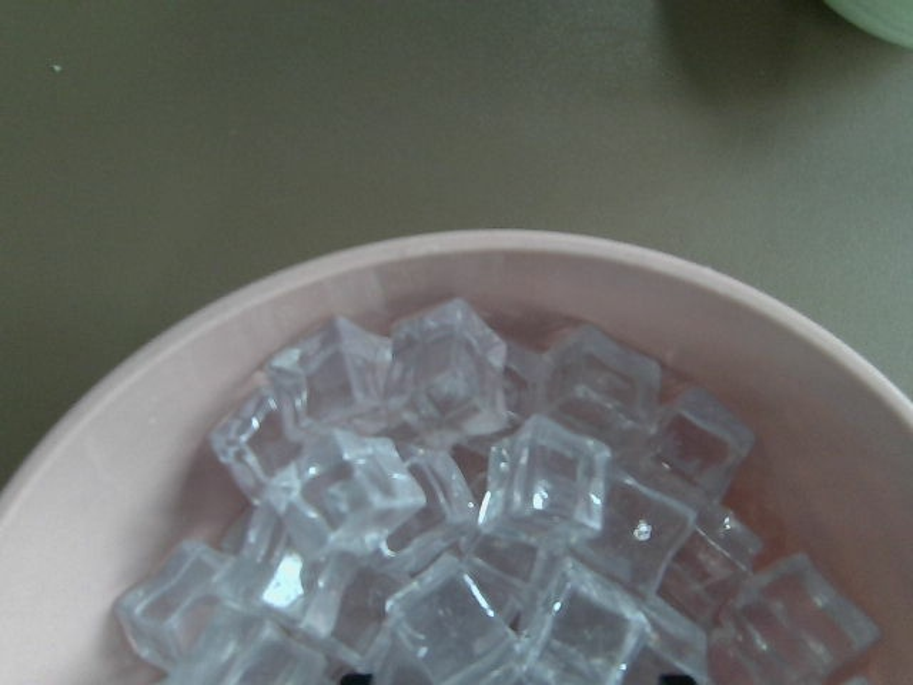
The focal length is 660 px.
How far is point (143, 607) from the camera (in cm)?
14.9
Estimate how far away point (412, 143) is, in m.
0.208
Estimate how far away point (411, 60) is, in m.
0.209
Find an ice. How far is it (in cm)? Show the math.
Location: (547, 471)
Edges: (489, 469), (604, 483)
Size in the image = sqrt((604 - 489)^2 + (483 - 469)^2) = 116 px
Physical size: about 2.7 cm
Distance = focal length * physical size / size in the image = 660 * 2.7 / 116 = 15.4 cm
